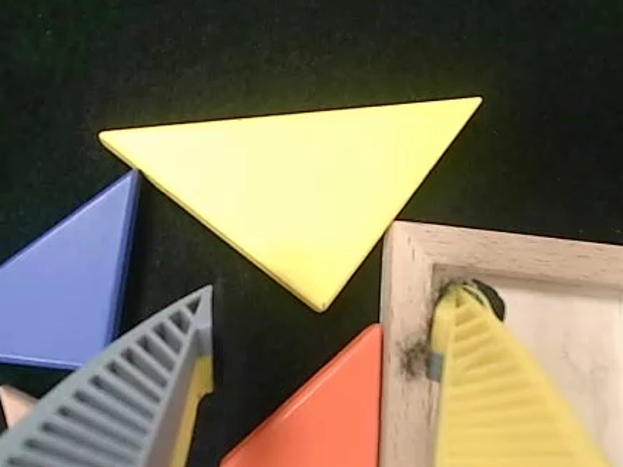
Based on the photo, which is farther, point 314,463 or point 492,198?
point 492,198

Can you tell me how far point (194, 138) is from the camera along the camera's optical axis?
0.504 ft

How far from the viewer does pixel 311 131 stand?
0.519 ft

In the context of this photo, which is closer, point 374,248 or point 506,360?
point 506,360

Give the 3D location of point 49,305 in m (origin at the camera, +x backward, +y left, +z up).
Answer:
(-0.137, 0.057, -0.016)

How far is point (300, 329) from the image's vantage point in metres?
0.15

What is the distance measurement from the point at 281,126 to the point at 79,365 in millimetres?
72

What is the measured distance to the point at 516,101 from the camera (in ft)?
0.57

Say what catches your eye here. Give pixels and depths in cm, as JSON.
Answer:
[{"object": "yellow triangle", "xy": [298, 180], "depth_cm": 15.5}]

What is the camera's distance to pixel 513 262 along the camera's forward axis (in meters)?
0.16

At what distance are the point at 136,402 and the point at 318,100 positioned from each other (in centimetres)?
9.7

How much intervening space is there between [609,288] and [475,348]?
0.06m

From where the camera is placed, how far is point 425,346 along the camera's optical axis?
153 millimetres

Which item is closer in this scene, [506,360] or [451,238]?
[506,360]

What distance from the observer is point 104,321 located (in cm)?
13.8

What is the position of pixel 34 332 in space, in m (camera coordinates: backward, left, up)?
(-0.136, 0.059, -0.021)

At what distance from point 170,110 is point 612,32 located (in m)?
0.12

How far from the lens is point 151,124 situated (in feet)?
0.52
